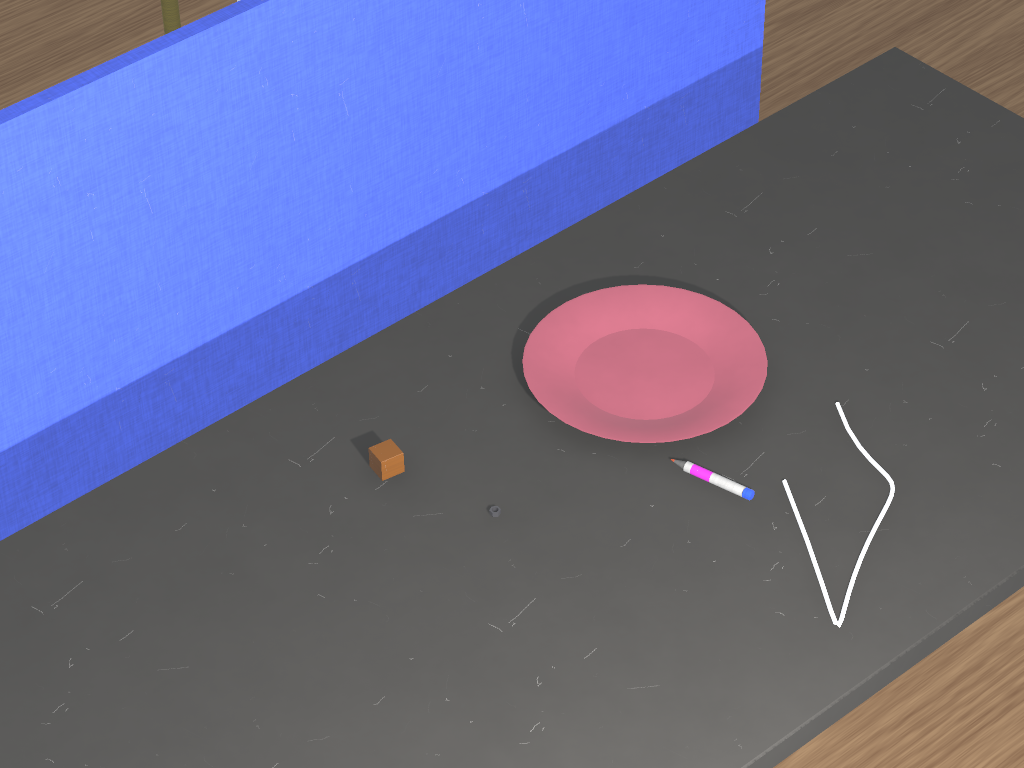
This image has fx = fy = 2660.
From the camera, how far is the plate at pixel x=645, y=363?
Answer:
About 2.66 meters.
I need to know which of the block at pixel x=386, y=459 and the surface at x=533, y=229 is farther from the camera.
Answer:
The surface at x=533, y=229.
What's the depth of the surface at x=206, y=413 in this frame?
Answer:
About 2.93 meters.
Say how far the surface at x=428, y=149 is from the block at pixel x=386, y=459.
Answer:
About 0.55 meters.
How much more depth does the surface at x=428, y=149 have than the surface at x=744, y=473?
Answer:
About 0.42 meters.
